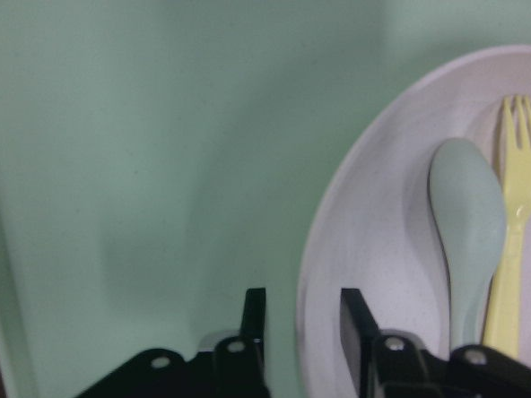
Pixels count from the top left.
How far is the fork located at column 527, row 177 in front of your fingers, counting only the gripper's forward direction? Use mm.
26 mm

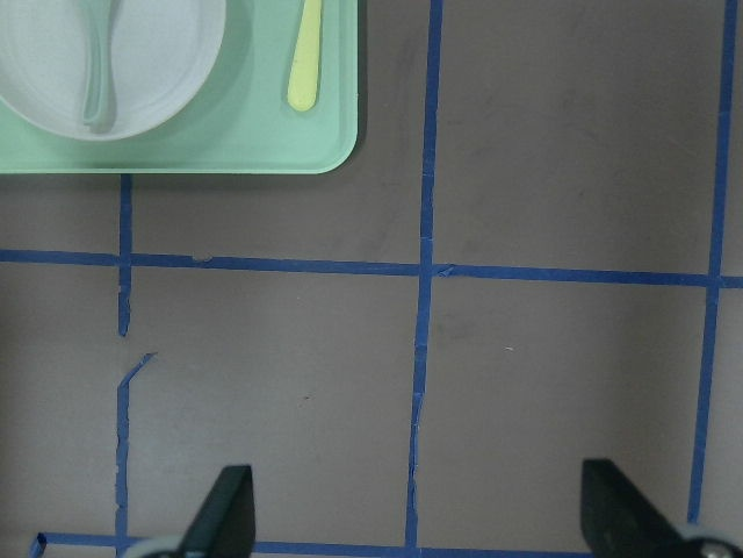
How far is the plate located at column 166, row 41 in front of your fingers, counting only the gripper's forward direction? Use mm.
284 mm

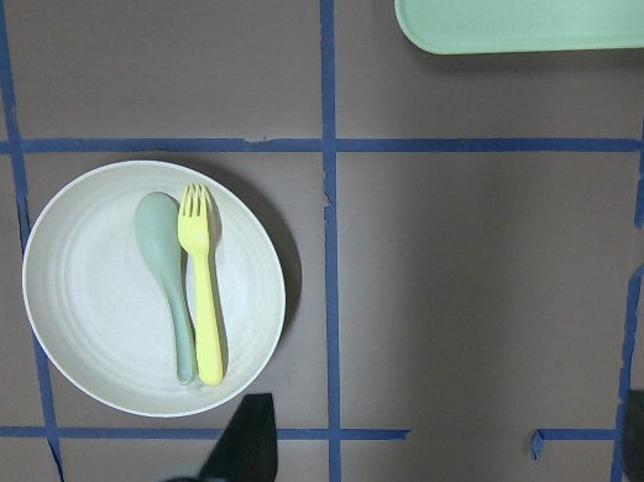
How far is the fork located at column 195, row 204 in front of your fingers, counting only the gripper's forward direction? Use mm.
275 mm

